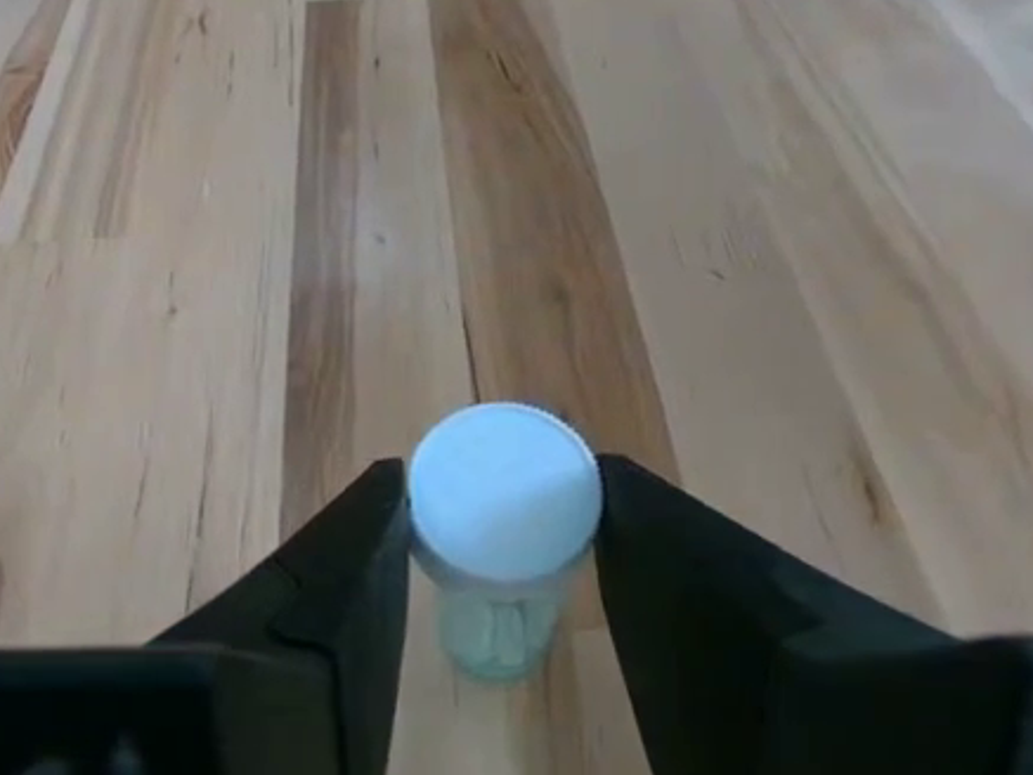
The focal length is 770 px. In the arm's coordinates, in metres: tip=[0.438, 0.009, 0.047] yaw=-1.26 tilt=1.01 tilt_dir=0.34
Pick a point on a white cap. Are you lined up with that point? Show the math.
White cap: at (507, 499)
Where the gripper would land if lowered straight down: (510, 490)
Offset right in the picture ≈ -0.001 m
Offset up in the picture ≈ -0.007 m
Picture right, in the arm's axes = (cos(yaw), sin(yaw)) = (cos(-1.26), sin(-1.26)) = (0.306, -0.952)
Picture up, in the arm's axes = (-sin(yaw), cos(yaw)) = (0.952, 0.306)
Move = offset right × picture right + offset up × picture up = -0.001 × (0.306, -0.952) + (-0.007) × (0.952, 0.306) = (-0.007, -0.001) m
New position = tip + move = (0.438, 0.009) + (-0.007, -0.001) = (0.431, 0.008) m
Distance to move = √((-0.007)² + (-0.001)²) = 0.007 m
Lined up (within 0.02 m)? 0.007 < 0.02, so yes
